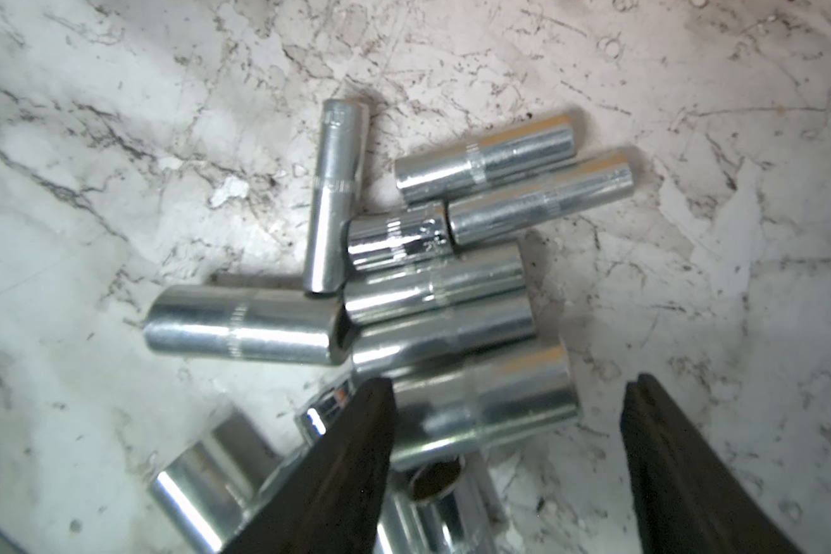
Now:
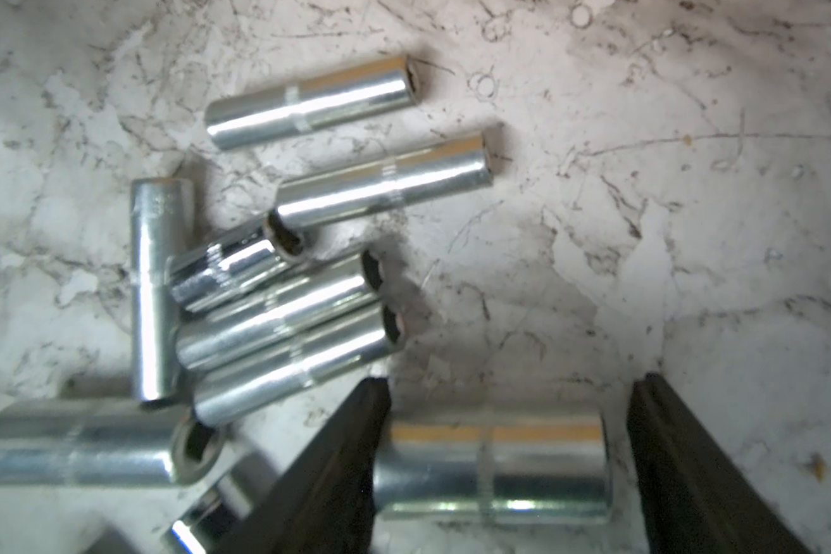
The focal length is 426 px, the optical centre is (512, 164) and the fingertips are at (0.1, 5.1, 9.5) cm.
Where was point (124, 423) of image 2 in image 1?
[287, 308]
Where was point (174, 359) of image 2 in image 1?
[343, 254]
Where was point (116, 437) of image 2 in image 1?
[279, 319]
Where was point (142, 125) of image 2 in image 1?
[303, 54]
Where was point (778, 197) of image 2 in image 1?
out of view
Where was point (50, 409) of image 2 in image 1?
[211, 293]
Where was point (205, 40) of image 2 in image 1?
out of view
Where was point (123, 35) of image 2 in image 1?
out of view
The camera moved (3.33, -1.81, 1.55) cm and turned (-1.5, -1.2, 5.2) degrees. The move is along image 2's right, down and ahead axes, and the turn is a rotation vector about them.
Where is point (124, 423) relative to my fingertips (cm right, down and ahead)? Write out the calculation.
Match in image 1: (287, 308)
Lens distortion: small
Corrected for the turn = (287, 308) rotated by (1.5, 1.2, -5.2) degrees = (313, 313)
Parallax in x = 313 − 124 = 189 px
Pixels from centre = 313 − 512 = -199 px
Depth = (focal length × move right − pixels from centre × move ahead) / parallax = (426 × 3.33 − (-199) × 1.55) / 189 = (1418.58 − (-308.45)) / 189 = 1727.03 / 189 = 9.1 cm
Right of the camera ≈ -8.3 cm
Down from the camera ≈ 5.2 cm
Offset = (right, down, depth) − fingertips = (-8.3, 5.2, 9.1) − (0.1, 5.1, 9.5) = (-8.4, 0.1, -0.4) cm
Between the fingers? no
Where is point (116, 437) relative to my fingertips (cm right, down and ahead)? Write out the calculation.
Match in image 1: (279, 319)
Lens distortion: small
Corrected for the turn = (279, 319) rotated by (1.5, 1.2, -5.2) degrees = (307, 324)
Parallax in x = 307 − 116 = 191 px
Pixels from centre = 307 − 512 = -205 px
Depth = (focal length × move right − pixels from centre × move ahead) / parallax = (426 × 3.33 − (-205) × 1.55) / 191 = (1418.58 − (-317.75)) / 191 = 1736.33 / 191 = 9.1 cm
Right of the camera ≈ -8.5 cm
Down from the camera ≈ 5.5 cm
Offset = (right, down, depth) − fingertips = (-8.5, 5.5, 9.1) − (0.1, 5.1, 9.5) = (-8.6, 0.4, -0.4) cm
Between the fingers? no
